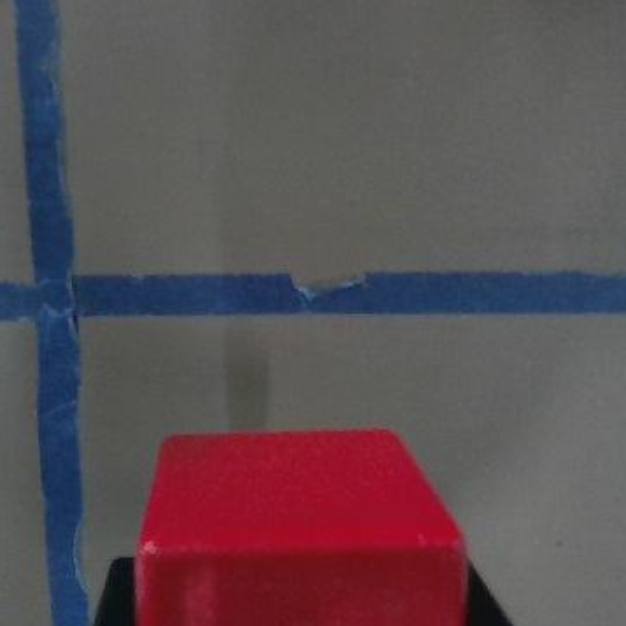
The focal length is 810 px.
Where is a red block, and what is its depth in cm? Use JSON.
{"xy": [302, 569], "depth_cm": 11.9}
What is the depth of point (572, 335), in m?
0.176
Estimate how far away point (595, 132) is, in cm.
16.4
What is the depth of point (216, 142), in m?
0.169
